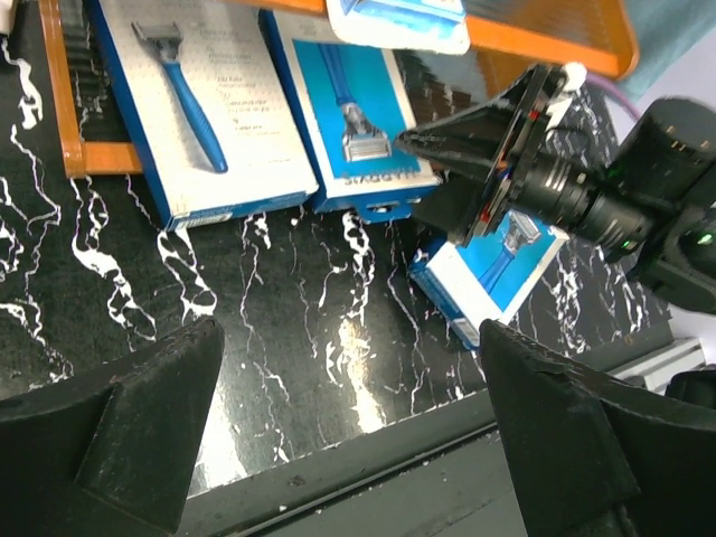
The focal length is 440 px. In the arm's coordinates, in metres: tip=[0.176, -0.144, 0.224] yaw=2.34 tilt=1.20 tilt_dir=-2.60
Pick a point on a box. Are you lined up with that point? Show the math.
Box: pixel (344, 88)
Where the gripper would land if lowered vertically: (212, 364)
Gap right in the picture ≈ 0.075 m
Gap up in the picture ≈ 0.235 m
Picture right, in the arm's axes = (cos(yaw), sin(yaw)) = (cos(2.34), sin(2.34)) = (-0.696, 0.718)
Picture up, in the arm's axes = (-sin(yaw), cos(yaw)) = (-0.718, -0.696)
Move = gap right × picture right + gap up × picture up = 0.075 × (-0.696, 0.718) + 0.235 × (-0.718, -0.696) = (-0.221, -0.110) m
Target = tip + move = (0.176, -0.144) + (-0.221, -0.110) = (-0.045, -0.254) m
Length of the move = √((-0.221)² + (-0.110)²) = 0.247 m
Lined up (within 0.02 m)? 0.247 ≥ 0.02, so no
